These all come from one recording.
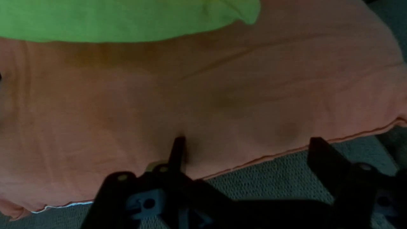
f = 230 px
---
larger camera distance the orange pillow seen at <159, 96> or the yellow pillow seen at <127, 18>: The orange pillow
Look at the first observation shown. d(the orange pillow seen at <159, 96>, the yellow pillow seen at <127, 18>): 5.4 centimeters
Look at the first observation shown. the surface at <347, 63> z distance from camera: 15.8 centimeters
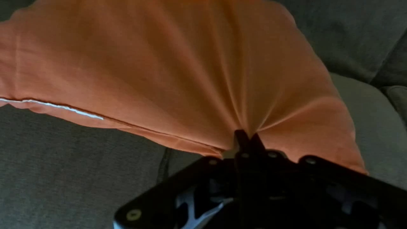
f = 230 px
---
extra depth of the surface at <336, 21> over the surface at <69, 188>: 28.5 centimeters
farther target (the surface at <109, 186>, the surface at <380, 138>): The surface at <380, 138>
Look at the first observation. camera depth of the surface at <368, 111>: 16.9 centimeters
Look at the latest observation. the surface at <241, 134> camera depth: 13.8 centimeters
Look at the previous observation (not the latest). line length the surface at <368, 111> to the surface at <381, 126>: 2.4 centimeters
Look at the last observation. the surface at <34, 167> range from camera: 28.6 centimeters
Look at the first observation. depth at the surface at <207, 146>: 15.5 centimeters
